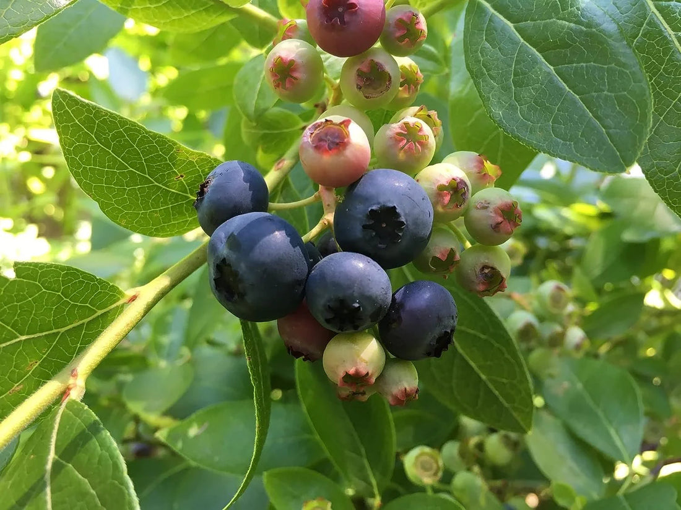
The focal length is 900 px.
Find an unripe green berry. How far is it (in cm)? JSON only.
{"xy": [353, 360], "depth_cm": 13.2}
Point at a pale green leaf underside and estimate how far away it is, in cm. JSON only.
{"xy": [130, 168], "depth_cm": 15.0}
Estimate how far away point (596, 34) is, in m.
0.143
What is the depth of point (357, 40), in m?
0.143
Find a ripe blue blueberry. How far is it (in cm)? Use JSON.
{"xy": [258, 266], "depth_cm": 12.6}
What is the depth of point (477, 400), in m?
0.175
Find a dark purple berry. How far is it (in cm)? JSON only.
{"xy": [419, 321], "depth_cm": 13.3}
